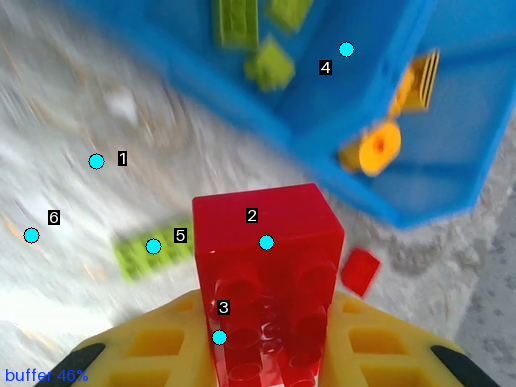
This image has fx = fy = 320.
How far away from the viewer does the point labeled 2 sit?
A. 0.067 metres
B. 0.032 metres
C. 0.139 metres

A

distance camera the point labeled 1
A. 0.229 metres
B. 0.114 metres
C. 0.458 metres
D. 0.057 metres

A

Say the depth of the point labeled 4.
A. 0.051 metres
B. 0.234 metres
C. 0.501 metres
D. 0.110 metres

B

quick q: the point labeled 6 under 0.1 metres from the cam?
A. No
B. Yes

A

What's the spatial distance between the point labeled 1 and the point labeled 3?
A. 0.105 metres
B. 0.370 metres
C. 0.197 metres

C

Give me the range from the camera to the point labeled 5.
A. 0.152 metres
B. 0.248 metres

B

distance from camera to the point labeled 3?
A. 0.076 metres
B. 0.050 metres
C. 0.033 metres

A

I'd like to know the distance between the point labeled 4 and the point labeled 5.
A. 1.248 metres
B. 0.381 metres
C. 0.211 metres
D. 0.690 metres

C

